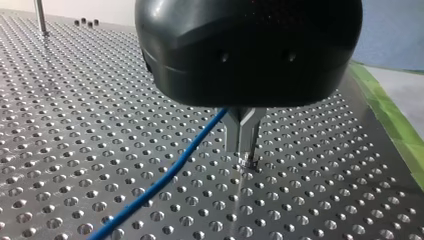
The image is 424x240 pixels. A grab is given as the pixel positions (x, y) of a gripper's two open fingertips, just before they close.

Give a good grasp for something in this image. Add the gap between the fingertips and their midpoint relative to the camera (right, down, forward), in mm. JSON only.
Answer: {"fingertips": [[179, 134], [239, 145]], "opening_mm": 47, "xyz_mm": [-5, 8, 233]}

